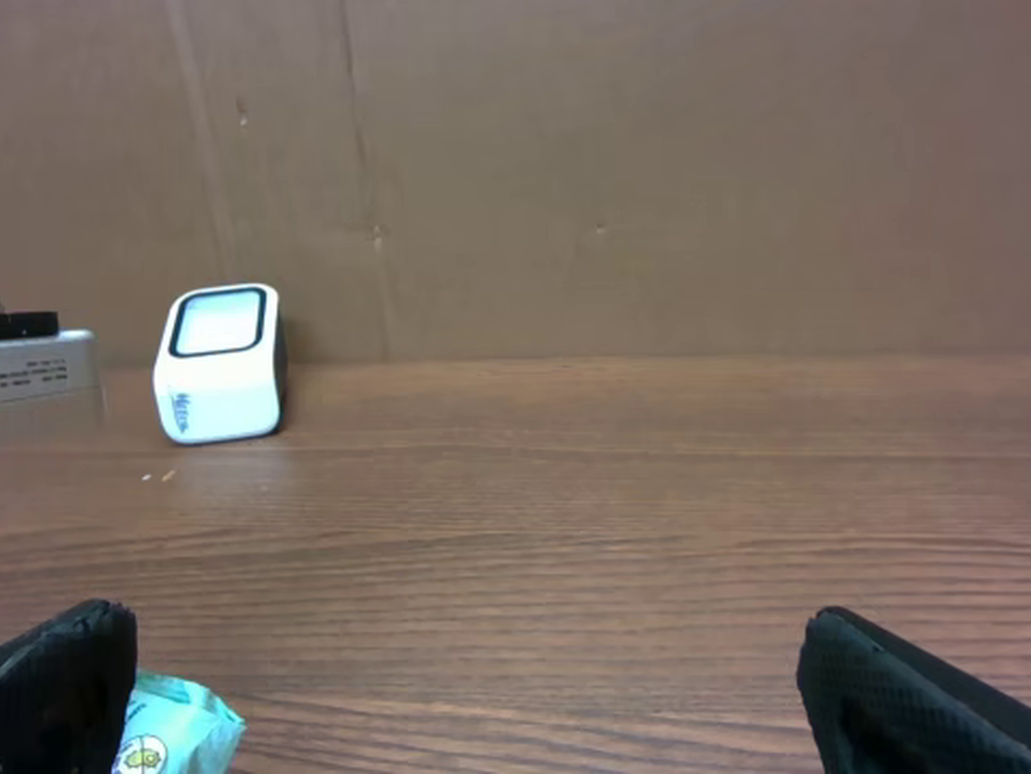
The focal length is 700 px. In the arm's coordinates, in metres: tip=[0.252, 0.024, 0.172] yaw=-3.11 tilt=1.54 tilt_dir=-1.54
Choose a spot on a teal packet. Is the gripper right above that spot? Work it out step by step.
Teal packet: at (183, 729)
Spot straight below the gripper: below the picture
Error right in the picture ~ -0.079 m
Error up in the picture ~ 0.051 m
Picture right, in the arm's axes = (cos(yaw), sin(yaw)) = (cos(-3.11), sin(-3.11)) = (-1.000, -0.032)
Picture up, in the arm's axes = (-sin(yaw), cos(yaw)) = (0.032, -1.000)
Move = error right * picture right + error up * picture up = -0.079 * (-1.000, -0.032) + 0.051 * (0.032, -1.000) = (0.081, -0.048) m
New position = tip + move = (0.252, 0.024) + (0.081, -0.048) = (0.333, -0.024) m
Distance to move = sqrt(0.081**2 + (-0.048)**2) = 0.094 m
Lined up (within 0.02 m)? 0.094 >= 0.02, so no
